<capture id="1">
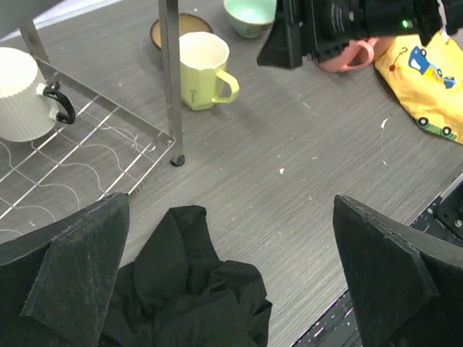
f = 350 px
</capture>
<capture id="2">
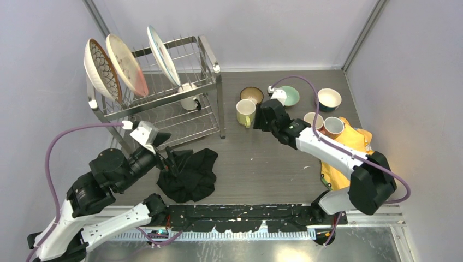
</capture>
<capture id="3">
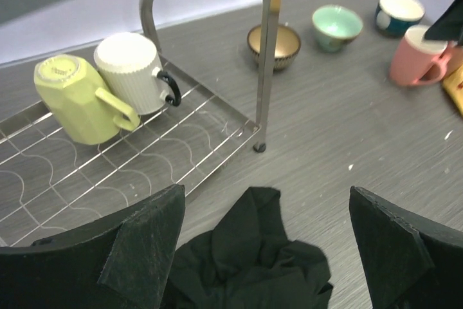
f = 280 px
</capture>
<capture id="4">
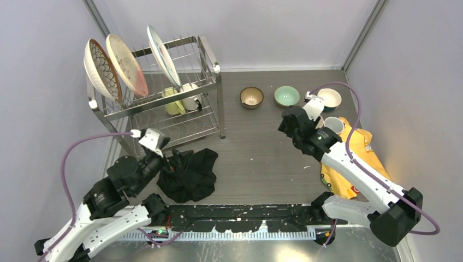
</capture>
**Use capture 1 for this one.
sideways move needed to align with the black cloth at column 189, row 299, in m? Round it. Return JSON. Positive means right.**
{"right_m": -0.05}

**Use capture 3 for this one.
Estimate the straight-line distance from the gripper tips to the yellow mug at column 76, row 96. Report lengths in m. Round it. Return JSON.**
{"value_m": 0.33}

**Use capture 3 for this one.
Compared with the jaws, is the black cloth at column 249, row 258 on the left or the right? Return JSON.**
{"value": "left"}

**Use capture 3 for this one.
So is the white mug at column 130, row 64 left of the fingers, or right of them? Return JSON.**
{"value": "left"}

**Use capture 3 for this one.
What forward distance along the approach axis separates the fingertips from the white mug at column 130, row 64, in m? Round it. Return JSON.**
{"value_m": 0.27}

